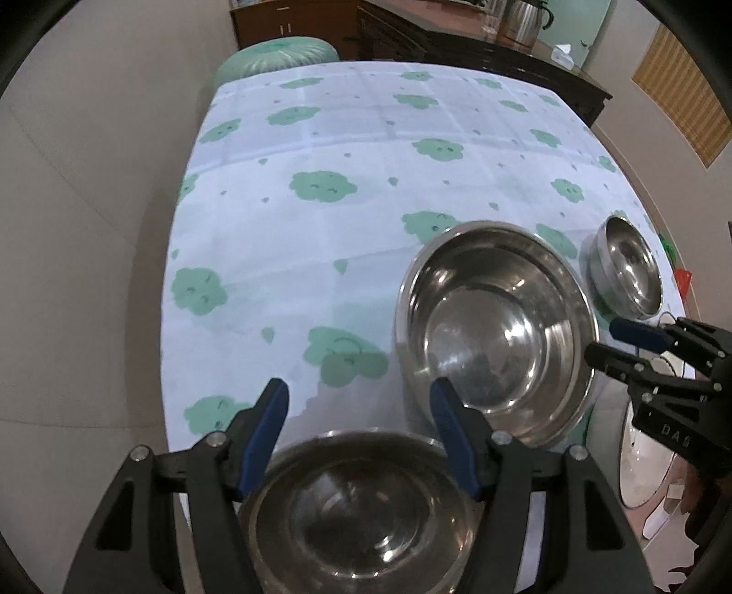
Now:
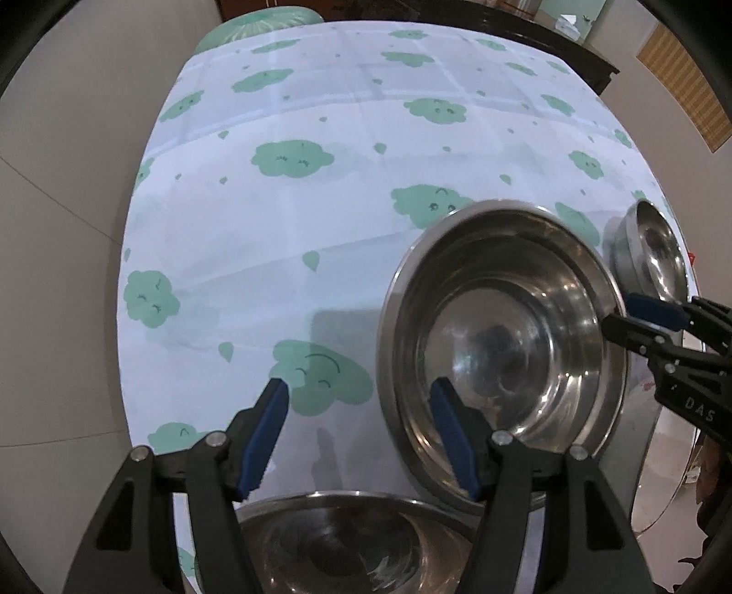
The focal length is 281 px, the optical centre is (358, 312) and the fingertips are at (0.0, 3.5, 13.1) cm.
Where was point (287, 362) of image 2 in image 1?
[319, 344]
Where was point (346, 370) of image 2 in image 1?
[367, 351]
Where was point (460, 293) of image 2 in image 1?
[456, 294]
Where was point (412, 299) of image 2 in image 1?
[417, 299]
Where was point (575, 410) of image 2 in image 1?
[553, 390]
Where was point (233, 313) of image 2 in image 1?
[275, 304]
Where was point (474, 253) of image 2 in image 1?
[466, 262]
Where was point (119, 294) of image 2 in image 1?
[166, 287]
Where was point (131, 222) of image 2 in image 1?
[177, 227]
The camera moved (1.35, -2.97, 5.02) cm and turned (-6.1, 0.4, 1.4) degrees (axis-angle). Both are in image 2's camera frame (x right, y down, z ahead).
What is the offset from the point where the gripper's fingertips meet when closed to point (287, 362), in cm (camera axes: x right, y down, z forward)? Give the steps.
Match in image 1: (319, 344)
Lens distortion: small
Without the rotation = (319, 344) rotated by (6.1, -0.4, -1.4) degrees = (318, 315)
Disparity in y = 315 - 362 = -47 px
Pixels from centre = 315 - 312 = 3 px
Depth = (focal length * move down - pixels from centre * move ahead) / disparity = (281 * (-2.97) - 3 * 5.02) / (-47) = (-834.57 - 15.06) / (-47) = -849.63 / (-47) = 18.1 cm
Right of the camera = (x - centre x) * depth / focal length = (287 - 358) * 18.1 / 281 = -4.6 cm
Down from the camera = (y - centre y) * depth / focal length = (362 - 312) * 18.1 / 281 = 3.2 cm
From the fingertips = (right, down, depth) - fingertips = (-4.6, 3.2, 18.1) - (0.0, 3.5, 13.1) = (-4.6, -0.3, 5.0) cm
If I closed now, would that point be between the fingertips? no
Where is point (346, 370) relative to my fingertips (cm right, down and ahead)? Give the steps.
Match in image 1: (367, 351)
Lens distortion: small
Without the rotation = (367, 351) rotated by (6.1, -0.4, -1.4) degrees = (366, 321)
Disparity in y = 321 - 370 = -49 px
Pixels from centre = 321 - 312 = 9 px
Depth = (focal length * move down - pixels from centre * move ahead) / disparity = (281 * (-2.97) - 9 * 5.02) / (-49) = (-834.57 - 45.18) / (-49) = -879.75 / (-49) = 18.0 cm
Right of the camera = (x - centre x) * depth / focal length = (346 - 358) * 18.0 / 281 = -0.8 cm
Down from the camera = (y - centre y) * depth / focal length = (370 - 312) * 18.0 / 281 = 3.7 cm
From the fingertips = (right, down, depth) - fingertips = (-0.8, 3.7, 18.0) - (0.0, 3.5, 13.1) = (-0.8, 0.2, 4.9) cm
If I closed now, would that point be between the fingertips? no
